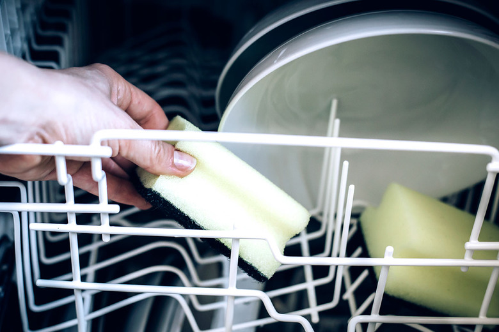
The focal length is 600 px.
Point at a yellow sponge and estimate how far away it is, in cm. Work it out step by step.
Pixel: (226, 202)
Edges: (138, 168), (286, 241)
Size in the image = √((286 − 138)² + (241 − 168)²) = 165 px
Physical size ≈ 8.8 cm
Depth = focal length × physical size ÷ size in the image = 600 × 8.8 ÷ 165 = 32.0 cm
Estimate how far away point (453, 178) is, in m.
0.412
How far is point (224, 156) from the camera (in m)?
0.319
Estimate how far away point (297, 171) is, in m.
0.432
